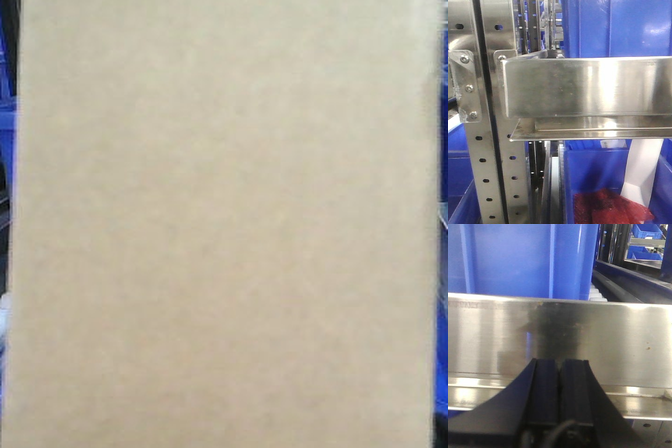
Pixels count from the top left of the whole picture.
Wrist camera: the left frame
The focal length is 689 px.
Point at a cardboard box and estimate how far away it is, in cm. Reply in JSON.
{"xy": [228, 212], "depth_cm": 8.3}
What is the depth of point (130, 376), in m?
0.084
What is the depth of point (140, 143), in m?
0.084
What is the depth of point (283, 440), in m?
0.084
